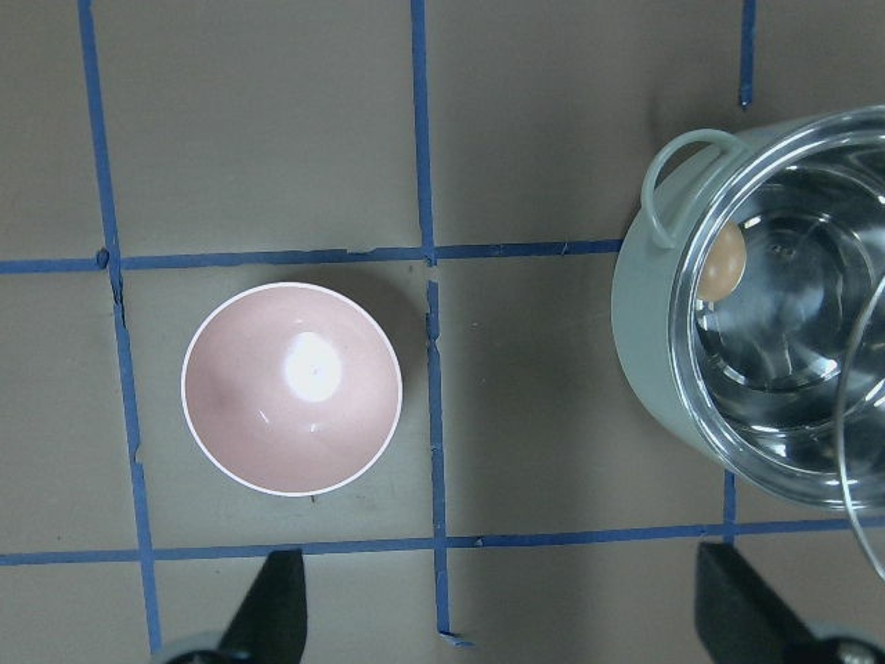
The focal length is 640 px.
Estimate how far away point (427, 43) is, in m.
0.461
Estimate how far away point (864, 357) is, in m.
0.463
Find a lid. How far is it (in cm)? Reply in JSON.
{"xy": [859, 415], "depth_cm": 45.9}
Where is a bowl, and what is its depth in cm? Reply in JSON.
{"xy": [293, 379], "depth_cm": 48.8}
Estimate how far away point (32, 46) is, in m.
0.452
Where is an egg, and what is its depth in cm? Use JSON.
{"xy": [726, 259], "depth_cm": 41.8}
